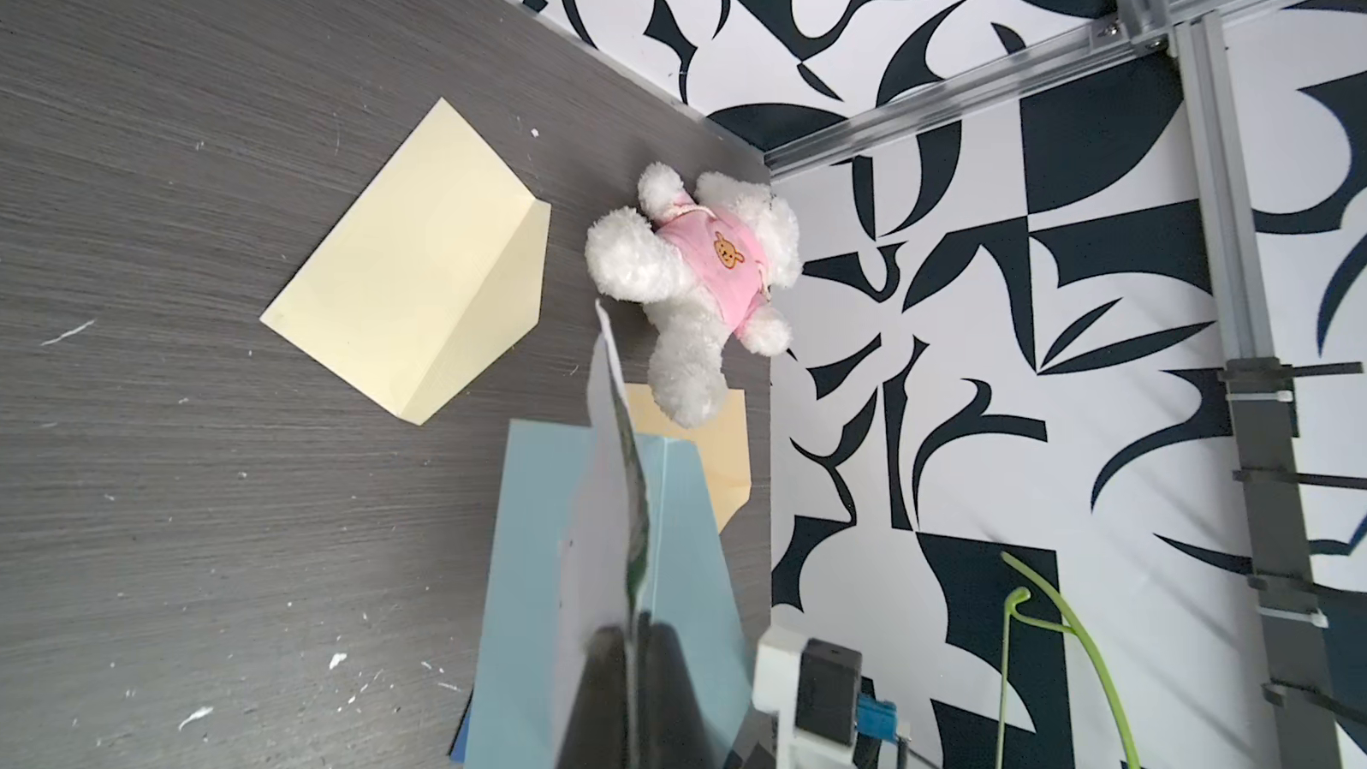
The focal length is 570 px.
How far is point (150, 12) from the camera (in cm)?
34.4
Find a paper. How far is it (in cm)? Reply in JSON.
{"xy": [412, 296], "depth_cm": 43.5}
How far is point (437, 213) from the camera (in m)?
0.459
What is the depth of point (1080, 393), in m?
0.581
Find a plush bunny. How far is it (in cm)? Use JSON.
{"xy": [703, 264], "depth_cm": 55.9}
